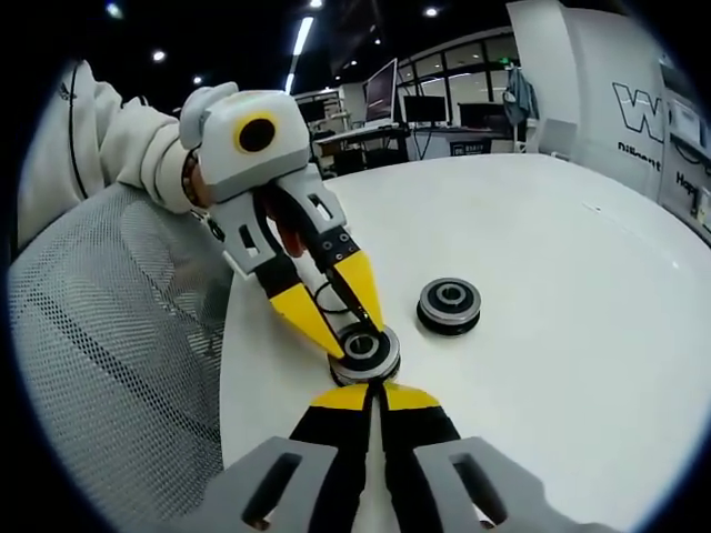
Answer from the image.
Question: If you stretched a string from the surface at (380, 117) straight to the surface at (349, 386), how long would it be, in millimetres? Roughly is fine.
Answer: about 855 mm

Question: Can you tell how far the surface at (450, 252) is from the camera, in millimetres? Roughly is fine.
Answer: about 223 mm

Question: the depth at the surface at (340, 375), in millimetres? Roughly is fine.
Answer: about 119 mm

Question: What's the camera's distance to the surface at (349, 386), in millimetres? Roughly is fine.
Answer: about 102 mm

